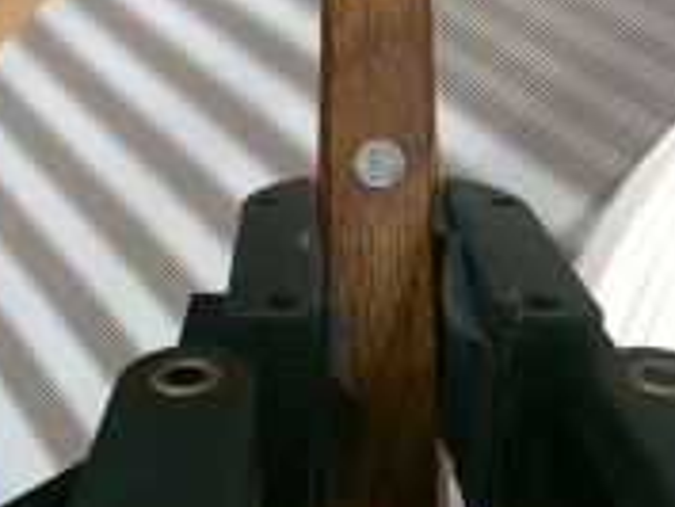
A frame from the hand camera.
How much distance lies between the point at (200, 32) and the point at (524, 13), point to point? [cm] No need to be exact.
10cm
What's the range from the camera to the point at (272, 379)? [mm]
81mm
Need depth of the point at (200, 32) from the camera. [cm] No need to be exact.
26cm
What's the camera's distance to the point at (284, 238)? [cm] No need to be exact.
10cm
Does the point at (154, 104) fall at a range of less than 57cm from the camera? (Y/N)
Y
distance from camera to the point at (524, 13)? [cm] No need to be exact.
23cm
